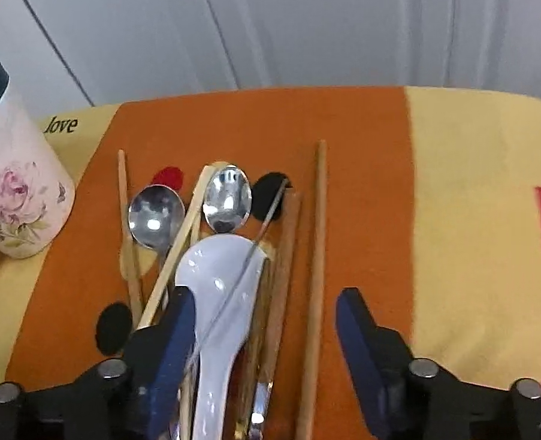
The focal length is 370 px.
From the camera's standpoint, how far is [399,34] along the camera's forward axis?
0.583 meters

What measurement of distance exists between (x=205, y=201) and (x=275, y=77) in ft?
1.947

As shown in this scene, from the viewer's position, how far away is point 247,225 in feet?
0.748

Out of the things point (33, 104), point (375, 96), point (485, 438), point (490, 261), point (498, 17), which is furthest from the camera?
point (33, 104)

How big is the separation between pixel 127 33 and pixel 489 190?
0.776 meters

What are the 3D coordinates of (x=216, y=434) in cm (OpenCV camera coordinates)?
(-2.5, 10.3, 15.5)

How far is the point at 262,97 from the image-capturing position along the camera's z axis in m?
0.292

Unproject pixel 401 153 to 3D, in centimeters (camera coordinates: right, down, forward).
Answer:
(8.7, -4.3, 23.1)

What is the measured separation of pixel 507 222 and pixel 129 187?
0.265 meters

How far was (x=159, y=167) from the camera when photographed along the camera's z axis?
0.898 feet

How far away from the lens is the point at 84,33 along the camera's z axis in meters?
0.707

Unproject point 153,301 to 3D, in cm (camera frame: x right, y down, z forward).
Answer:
(-6.8, 4.7, 20.3)

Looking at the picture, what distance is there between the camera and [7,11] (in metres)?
0.582

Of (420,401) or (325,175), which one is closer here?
(420,401)

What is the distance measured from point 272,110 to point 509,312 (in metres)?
0.218

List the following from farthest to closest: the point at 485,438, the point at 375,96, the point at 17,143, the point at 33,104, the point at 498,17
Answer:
the point at 33,104
the point at 498,17
the point at 375,96
the point at 17,143
the point at 485,438

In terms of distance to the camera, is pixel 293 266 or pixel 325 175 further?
pixel 325 175

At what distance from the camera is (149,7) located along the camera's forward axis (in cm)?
63.0

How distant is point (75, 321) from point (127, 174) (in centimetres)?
12.4

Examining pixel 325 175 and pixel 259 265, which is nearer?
pixel 259 265

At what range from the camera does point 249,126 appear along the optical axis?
276 millimetres

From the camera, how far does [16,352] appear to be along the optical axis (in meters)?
0.210

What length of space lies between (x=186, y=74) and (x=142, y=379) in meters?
0.814
